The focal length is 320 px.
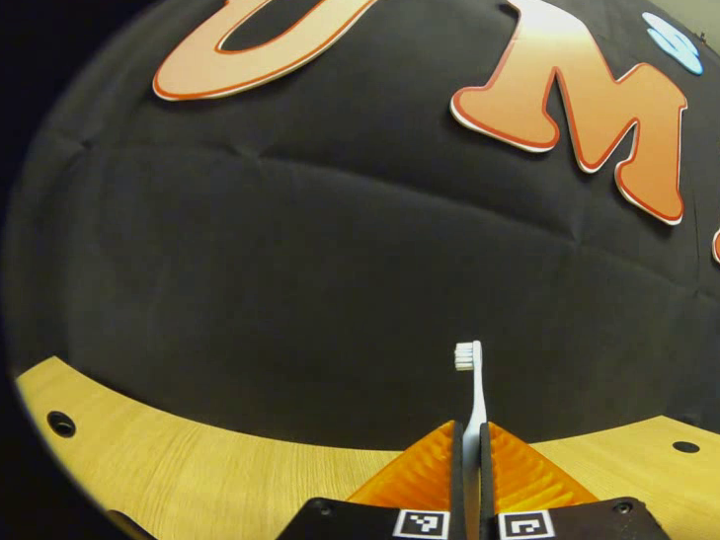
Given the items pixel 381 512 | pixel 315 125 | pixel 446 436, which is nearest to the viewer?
pixel 381 512

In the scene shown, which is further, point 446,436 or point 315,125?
point 315,125

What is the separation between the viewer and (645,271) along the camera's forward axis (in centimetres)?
29.2

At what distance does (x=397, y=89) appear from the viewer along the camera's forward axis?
0.263 meters

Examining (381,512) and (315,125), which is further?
(315,125)

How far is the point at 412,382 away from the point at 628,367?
32.8cm

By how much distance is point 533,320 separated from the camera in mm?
294

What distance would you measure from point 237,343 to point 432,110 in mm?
312

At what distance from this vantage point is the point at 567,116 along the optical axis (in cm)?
26.0

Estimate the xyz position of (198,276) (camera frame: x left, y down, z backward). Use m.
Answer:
(0.162, 0.005, -0.282)

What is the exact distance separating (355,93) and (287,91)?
2.68 inches

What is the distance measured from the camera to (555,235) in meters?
0.283

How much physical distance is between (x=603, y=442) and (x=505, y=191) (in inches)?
17.66

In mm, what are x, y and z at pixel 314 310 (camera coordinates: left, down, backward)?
(43, 41, -288)

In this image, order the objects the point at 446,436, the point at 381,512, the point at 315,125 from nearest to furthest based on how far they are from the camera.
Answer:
the point at 381,512, the point at 446,436, the point at 315,125

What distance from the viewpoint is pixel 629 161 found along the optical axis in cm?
26.5

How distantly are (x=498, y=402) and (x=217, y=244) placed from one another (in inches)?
13.84

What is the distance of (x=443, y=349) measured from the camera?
29.6 centimetres

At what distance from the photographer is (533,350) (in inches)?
11.78

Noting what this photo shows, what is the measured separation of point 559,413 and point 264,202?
1.462 feet

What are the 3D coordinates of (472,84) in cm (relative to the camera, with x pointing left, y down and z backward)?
(-9.6, -22.2, -26.1)

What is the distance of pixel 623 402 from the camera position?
321 millimetres

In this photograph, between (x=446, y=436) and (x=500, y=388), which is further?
(x=500, y=388)
